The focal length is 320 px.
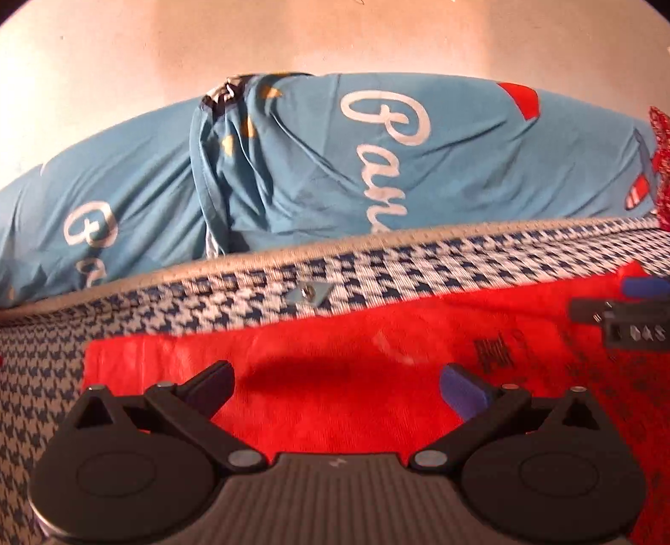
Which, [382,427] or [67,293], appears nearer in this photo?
[382,427]

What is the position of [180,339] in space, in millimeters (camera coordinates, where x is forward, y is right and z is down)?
(167, -91, 39)

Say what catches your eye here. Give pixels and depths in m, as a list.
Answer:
- plain pale plaster wall (334, 38): 0.292 m

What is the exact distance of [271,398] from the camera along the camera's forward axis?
144 mm

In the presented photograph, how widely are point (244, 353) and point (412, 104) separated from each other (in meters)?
0.259

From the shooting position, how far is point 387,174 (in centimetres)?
27.7

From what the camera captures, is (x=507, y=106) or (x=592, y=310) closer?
(x=592, y=310)

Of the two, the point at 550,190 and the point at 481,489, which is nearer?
the point at 481,489

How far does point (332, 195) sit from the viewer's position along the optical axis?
276 mm

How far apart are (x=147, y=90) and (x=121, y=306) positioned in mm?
256

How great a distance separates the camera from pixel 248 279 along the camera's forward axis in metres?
0.255

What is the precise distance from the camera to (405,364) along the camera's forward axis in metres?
0.151

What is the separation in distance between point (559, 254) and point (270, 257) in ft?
0.903

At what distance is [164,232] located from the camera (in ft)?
0.881

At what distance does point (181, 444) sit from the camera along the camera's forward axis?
5.9 cm

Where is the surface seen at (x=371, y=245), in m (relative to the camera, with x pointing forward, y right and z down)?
(0.263, 0.031, -0.022)

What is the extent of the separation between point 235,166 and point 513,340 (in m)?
0.251

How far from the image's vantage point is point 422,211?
287 mm
